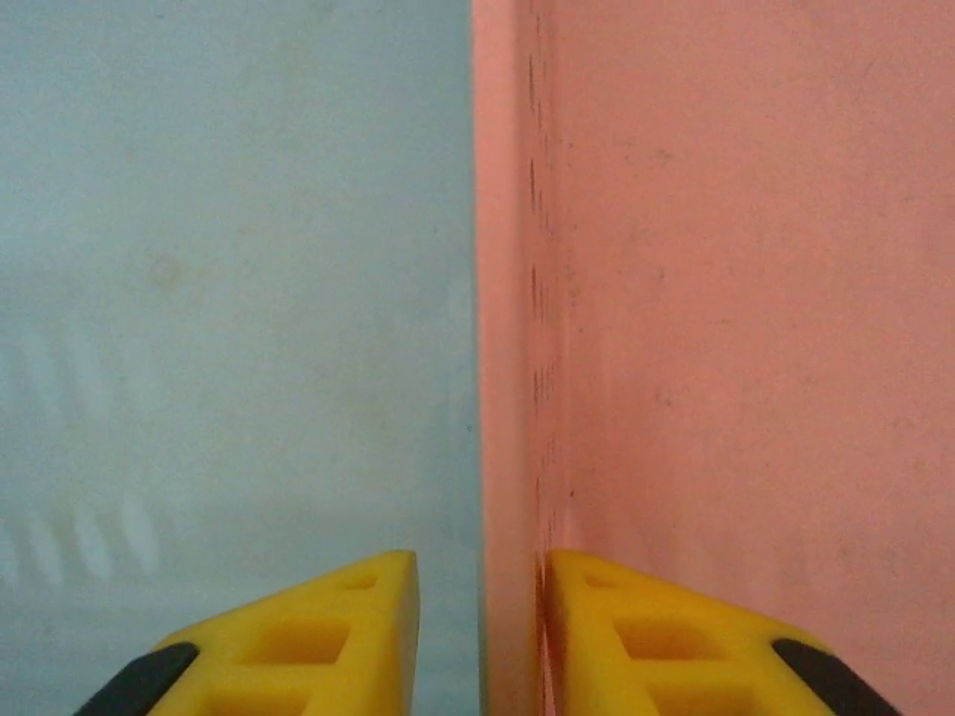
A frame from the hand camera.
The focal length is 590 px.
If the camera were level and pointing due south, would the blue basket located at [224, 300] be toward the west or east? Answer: east
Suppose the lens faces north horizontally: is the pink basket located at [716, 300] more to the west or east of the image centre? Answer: east
